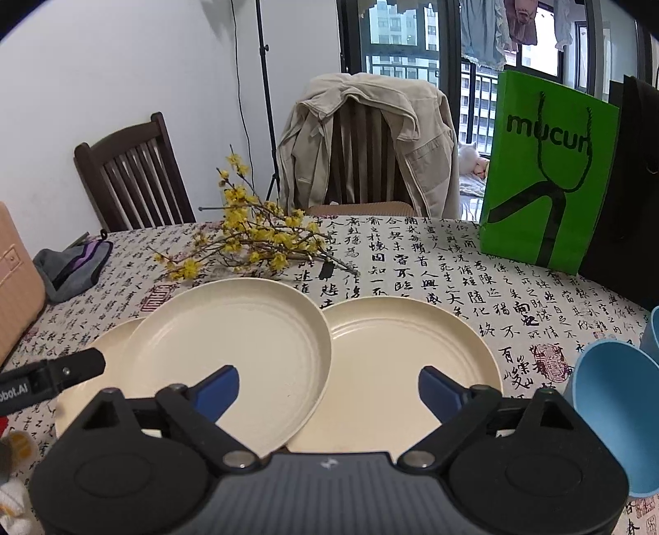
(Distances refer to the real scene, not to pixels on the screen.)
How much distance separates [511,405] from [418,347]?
0.230m

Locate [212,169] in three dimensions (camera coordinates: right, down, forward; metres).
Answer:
(-0.583, -0.633, 1.345)

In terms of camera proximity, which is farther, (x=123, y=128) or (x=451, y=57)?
(x=451, y=57)

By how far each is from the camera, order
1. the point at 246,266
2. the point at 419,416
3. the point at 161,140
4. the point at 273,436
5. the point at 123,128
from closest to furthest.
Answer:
1. the point at 273,436
2. the point at 419,416
3. the point at 246,266
4. the point at 123,128
5. the point at 161,140

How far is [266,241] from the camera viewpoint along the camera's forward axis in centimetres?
40.9

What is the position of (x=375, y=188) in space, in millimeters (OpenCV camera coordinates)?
(172, -419, 1116)

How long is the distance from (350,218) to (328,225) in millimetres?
43

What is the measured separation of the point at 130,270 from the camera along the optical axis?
46.1 cm

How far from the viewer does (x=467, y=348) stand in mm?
279

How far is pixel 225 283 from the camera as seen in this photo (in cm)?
31.0

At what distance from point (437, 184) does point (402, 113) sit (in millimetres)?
291

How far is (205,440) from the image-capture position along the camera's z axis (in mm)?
60

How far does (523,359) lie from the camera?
0.280 m

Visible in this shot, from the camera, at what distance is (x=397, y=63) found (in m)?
1.465

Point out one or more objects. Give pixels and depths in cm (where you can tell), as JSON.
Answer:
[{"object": "light blue plastic cup", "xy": [609, 407]}, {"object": "green paper shopping bag", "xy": [543, 173], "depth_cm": 31.2}]

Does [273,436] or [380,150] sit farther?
[380,150]

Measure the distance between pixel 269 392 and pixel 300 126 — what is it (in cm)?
99.7

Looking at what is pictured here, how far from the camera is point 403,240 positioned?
468 millimetres
